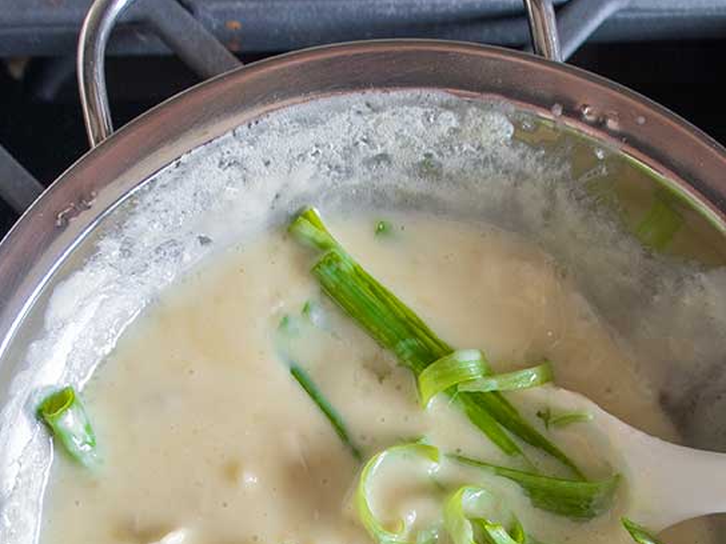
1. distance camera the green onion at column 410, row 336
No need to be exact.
0.55 m
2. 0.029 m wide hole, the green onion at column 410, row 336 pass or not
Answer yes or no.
yes
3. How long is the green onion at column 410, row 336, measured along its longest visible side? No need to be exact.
0.11 m
